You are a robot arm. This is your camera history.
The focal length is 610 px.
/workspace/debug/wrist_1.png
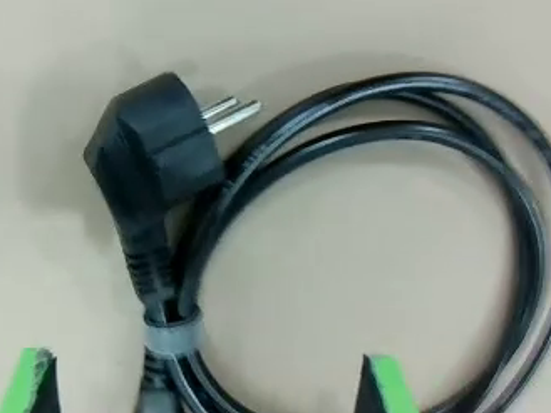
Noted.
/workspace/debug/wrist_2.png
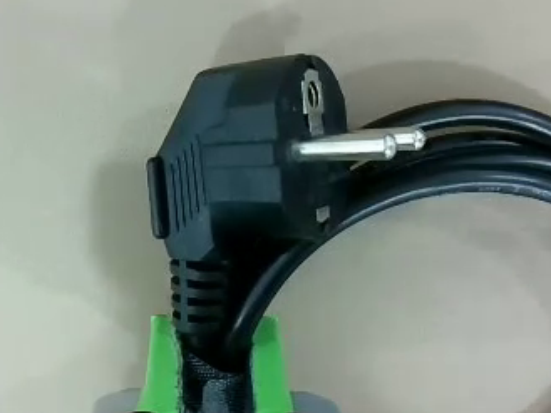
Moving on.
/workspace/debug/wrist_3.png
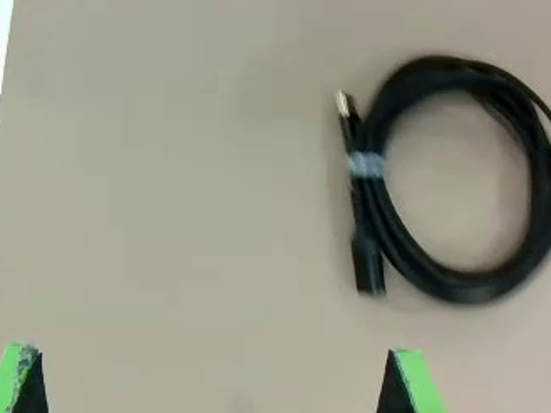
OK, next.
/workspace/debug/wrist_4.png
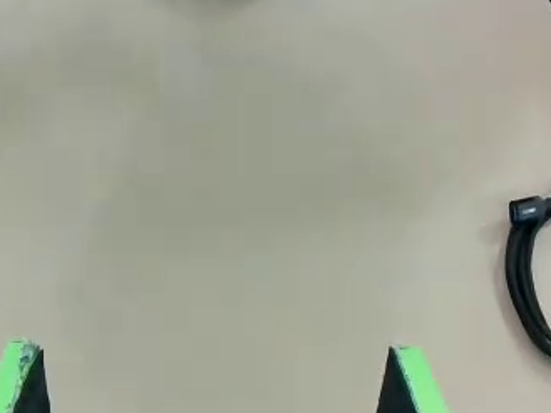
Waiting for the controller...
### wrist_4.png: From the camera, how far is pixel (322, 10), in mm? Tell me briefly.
506 millimetres, roughly.

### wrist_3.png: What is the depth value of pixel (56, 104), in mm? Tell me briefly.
314 millimetres from the camera.

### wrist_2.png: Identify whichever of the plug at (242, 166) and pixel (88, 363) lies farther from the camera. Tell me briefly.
Pixel (88, 363) is further.

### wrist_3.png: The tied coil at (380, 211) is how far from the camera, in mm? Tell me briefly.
Close to 314 millimetres.

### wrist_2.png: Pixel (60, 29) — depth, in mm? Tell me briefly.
It's 138 millimetres away.

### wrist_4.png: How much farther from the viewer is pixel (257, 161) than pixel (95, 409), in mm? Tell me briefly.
Around 97 millimetres deeper.

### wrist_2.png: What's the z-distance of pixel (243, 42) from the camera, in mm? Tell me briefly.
144 millimetres, roughly.

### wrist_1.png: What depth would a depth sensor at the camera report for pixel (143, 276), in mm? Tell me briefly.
Maybe 188 millimetres.

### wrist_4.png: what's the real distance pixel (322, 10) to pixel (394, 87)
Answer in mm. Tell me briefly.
Looks like 93 millimetres.

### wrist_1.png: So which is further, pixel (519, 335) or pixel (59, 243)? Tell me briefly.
My answer is pixel (519, 335).

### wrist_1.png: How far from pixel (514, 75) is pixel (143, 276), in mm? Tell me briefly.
Roughly 151 millimetres.

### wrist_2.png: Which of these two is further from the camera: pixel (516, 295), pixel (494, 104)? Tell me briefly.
The farther one is pixel (516, 295).

